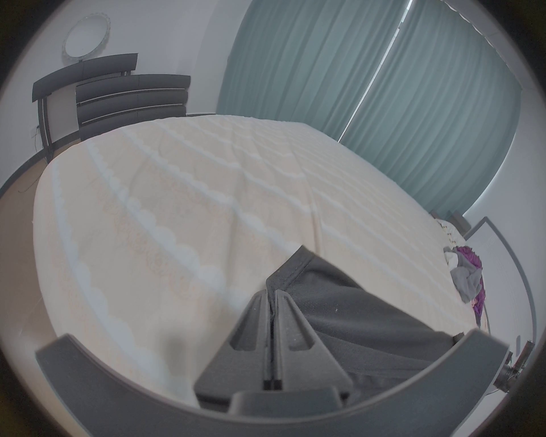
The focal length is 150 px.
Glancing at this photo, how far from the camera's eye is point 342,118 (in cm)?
118.2

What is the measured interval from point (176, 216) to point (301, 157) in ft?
1.104

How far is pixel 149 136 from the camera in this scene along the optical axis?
205 millimetres

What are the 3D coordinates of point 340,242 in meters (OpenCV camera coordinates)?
(0.096, 0.034, 0.195)

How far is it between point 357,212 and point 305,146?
0.325m

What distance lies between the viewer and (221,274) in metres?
0.111

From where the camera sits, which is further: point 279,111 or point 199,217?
point 279,111

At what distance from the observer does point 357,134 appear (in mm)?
1189

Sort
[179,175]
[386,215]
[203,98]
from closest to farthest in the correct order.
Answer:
[179,175] → [386,215] → [203,98]

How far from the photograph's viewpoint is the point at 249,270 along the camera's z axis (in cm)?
12.4

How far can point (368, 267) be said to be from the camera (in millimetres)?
182

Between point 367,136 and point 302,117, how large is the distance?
0.690m

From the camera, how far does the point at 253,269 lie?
12.5cm

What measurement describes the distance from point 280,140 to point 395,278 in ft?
1.462

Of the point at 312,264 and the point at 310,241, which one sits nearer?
the point at 312,264

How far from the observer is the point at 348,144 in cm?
128.3

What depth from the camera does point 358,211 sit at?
0.928ft

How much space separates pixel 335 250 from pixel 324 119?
1576mm

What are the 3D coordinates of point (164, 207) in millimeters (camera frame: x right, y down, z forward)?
(-111, -12, 131)

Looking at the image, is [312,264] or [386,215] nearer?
[312,264]

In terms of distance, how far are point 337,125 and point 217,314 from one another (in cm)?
167.0

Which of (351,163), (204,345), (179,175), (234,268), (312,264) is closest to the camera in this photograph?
(204,345)

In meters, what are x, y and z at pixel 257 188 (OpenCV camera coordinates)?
(-0.021, -0.042, 0.207)
